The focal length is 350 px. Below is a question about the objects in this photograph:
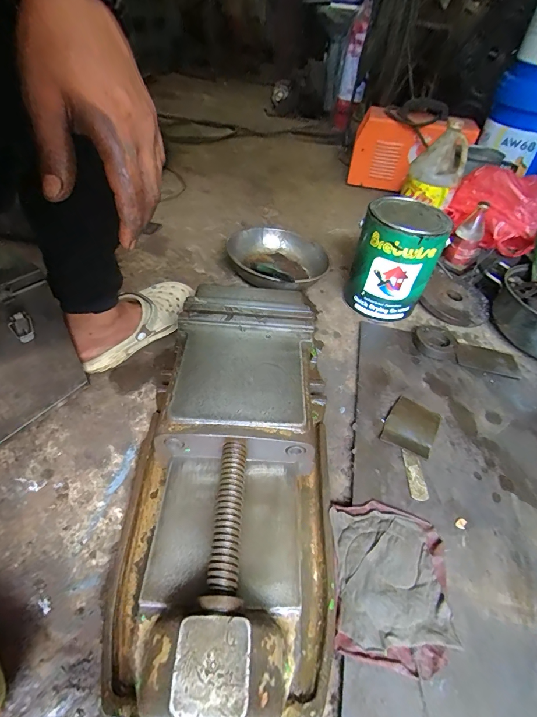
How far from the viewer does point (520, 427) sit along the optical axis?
0.605m

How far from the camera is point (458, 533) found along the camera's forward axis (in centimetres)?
46.0

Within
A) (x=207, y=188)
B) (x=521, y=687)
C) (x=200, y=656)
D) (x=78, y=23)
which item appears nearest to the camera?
(x=78, y=23)

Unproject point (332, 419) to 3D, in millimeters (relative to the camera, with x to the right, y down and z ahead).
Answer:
(106, 102, 586)

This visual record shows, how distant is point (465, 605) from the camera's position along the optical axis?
402 millimetres

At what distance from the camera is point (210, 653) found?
0.852 ft

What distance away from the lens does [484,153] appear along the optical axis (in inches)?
43.86

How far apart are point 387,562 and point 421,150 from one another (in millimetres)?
1432

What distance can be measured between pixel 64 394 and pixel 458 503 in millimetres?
602

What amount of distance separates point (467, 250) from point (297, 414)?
81.3 centimetres

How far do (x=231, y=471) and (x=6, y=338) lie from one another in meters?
0.318

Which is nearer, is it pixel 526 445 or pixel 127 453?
pixel 127 453

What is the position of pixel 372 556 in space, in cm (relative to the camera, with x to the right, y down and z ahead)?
(12.3, 23.4, 41.8)

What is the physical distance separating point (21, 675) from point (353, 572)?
13.66 inches

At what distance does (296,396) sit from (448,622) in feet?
0.966

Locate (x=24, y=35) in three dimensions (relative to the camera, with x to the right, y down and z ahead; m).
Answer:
(-0.139, -0.184, 0.202)

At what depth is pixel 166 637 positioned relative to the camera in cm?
27.0

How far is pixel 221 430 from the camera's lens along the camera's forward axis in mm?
397

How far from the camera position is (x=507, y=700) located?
350mm

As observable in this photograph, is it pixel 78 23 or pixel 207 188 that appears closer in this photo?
pixel 78 23

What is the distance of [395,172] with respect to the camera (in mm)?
1361

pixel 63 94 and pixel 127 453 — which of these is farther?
pixel 127 453

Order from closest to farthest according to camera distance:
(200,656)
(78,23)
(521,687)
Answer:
(78,23) → (200,656) → (521,687)
